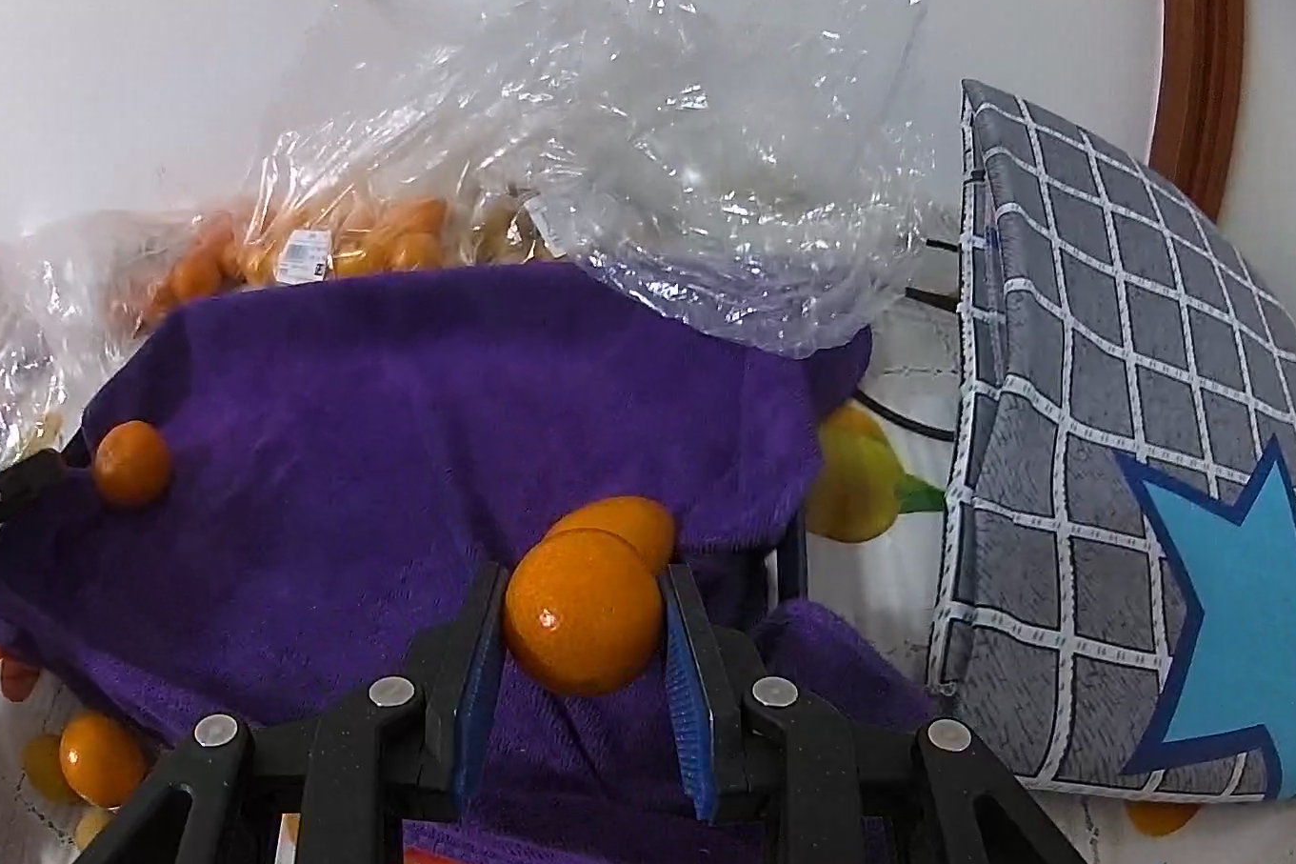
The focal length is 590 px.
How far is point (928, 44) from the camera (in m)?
0.282
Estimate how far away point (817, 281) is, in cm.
19.4
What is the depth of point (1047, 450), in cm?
15.2
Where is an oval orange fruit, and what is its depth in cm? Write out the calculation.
Pixel: (584, 601)
Edge pixels: (504, 612), (662, 612)
Size in the image = 662 - 504 = 158 px
True size ≈ 2.9 cm
Depth = focal length * true size / size in the image = 590 * 2.9 / 158 = 10.8 cm
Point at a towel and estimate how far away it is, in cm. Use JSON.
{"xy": [368, 438], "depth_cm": 23.1}
